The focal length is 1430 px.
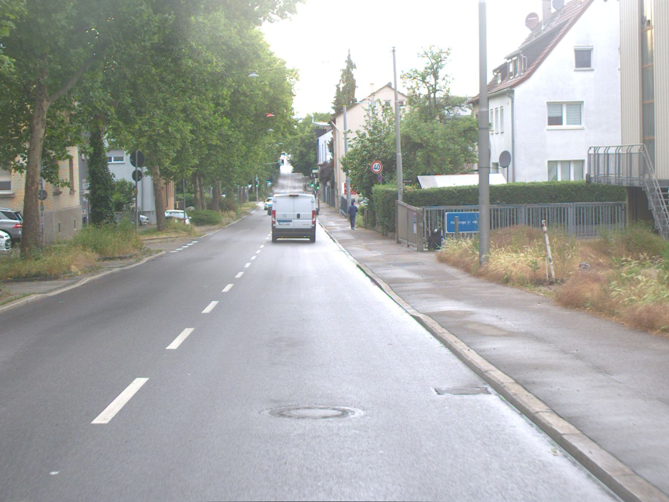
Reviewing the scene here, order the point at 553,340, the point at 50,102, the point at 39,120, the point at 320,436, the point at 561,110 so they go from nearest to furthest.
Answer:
1. the point at 320,436
2. the point at 553,340
3. the point at 39,120
4. the point at 50,102
5. the point at 561,110

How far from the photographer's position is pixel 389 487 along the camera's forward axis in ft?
27.3

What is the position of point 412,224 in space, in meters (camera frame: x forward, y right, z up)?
(60.13, 3.29, 1.10)

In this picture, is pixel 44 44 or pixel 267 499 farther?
pixel 44 44

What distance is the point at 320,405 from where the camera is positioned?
465 inches

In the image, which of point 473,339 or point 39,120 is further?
point 39,120

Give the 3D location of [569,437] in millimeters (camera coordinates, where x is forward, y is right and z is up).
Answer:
(9727, 1588, -1256)

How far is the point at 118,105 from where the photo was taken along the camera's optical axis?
4570 centimetres

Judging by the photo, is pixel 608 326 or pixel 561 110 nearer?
pixel 608 326

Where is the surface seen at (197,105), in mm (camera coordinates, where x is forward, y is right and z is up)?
(67203, -6428, 6803)

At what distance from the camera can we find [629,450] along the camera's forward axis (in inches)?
353

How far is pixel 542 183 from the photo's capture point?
63693 mm

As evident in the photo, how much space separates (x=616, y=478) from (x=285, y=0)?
152 ft

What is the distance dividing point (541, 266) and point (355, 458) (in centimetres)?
1919

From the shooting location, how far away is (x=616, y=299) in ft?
65.0

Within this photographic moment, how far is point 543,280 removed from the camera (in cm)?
2774

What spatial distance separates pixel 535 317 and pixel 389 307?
4.14 meters

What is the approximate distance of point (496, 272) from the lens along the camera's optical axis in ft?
100

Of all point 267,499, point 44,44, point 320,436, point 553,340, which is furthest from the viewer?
point 44,44

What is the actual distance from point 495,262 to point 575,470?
2238cm

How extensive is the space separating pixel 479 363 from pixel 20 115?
27701mm

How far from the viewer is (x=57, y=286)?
2984 cm

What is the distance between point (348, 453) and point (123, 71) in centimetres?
3723
